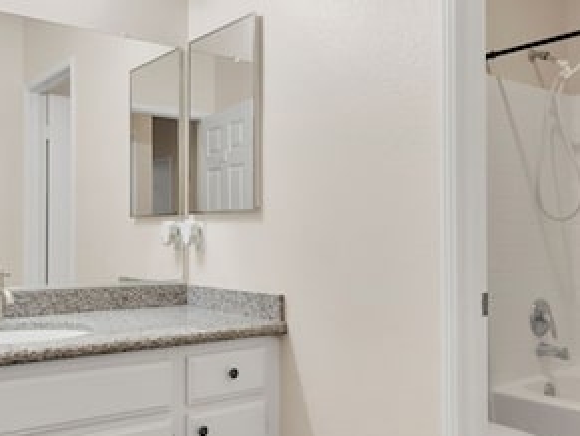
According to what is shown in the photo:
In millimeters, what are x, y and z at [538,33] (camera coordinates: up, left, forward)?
(874, -1158, 3190)

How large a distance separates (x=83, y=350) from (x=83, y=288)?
0.70 metres

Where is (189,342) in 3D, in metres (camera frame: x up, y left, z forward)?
(-0.36, 0.30, 1.82)

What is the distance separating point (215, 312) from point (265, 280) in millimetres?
279

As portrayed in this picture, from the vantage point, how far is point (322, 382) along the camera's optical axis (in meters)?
1.97

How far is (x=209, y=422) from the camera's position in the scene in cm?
188

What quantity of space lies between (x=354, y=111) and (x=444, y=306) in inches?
24.2

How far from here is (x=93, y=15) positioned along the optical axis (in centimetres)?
226

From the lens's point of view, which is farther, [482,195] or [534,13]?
[534,13]

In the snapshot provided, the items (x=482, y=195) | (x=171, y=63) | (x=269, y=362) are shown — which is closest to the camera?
(x=482, y=195)

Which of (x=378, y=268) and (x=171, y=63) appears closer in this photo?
(x=378, y=268)

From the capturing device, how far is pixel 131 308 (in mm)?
2331

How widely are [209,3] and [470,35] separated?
1.12 m

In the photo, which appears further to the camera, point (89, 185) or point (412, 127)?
point (89, 185)

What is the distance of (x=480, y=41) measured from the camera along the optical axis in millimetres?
1698

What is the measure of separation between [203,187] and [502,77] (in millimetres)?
1521

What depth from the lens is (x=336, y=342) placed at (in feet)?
6.34

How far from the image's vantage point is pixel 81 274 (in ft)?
7.34

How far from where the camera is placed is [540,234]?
318 cm

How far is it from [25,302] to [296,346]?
922 mm

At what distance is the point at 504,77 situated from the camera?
120 inches

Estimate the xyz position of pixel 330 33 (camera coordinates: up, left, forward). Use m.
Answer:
(0.56, -0.11, 1.96)

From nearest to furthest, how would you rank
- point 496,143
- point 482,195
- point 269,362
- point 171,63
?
point 482,195
point 269,362
point 171,63
point 496,143
